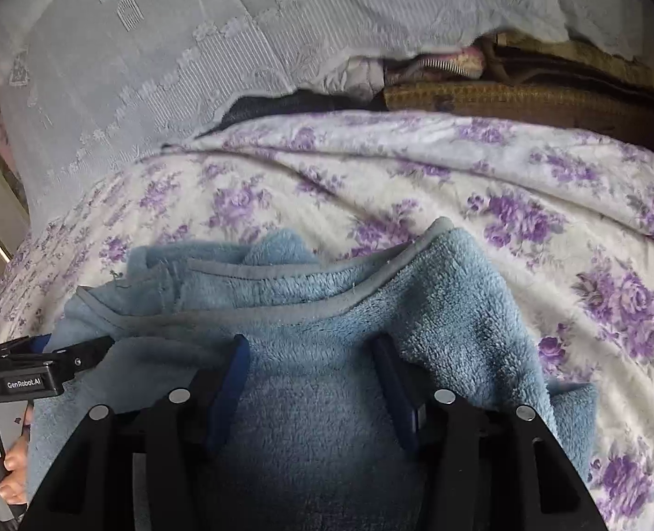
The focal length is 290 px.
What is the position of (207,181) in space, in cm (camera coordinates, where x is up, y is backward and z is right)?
(9.8, -30.4, -13.7)

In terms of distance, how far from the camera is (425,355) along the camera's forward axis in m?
0.087

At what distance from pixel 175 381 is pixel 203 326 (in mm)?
31

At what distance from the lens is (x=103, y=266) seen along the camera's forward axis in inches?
10.16

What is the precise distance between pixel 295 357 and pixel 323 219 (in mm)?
117

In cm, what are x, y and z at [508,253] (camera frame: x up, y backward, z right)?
(0.7, -13.9, 10.2)

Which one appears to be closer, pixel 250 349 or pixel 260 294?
pixel 250 349

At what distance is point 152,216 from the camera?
29.8 centimetres

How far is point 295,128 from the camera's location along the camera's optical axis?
269 millimetres

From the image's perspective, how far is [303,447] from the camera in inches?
3.34

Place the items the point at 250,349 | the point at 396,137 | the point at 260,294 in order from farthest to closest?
the point at 396,137 → the point at 260,294 → the point at 250,349

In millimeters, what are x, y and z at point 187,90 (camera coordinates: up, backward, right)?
(338, -433, -265)

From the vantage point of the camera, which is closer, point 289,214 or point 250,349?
point 250,349

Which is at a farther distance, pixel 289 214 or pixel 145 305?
pixel 289 214

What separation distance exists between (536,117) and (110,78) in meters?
0.807

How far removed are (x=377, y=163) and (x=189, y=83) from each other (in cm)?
45.3

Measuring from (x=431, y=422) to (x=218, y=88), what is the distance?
0.567 m

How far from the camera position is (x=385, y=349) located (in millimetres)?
97

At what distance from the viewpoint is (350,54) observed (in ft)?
1.133

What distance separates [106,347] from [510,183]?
0.960 ft

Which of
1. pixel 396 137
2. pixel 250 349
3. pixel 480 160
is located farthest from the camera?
pixel 396 137

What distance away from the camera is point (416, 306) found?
0.093m

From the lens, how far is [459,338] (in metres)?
0.083
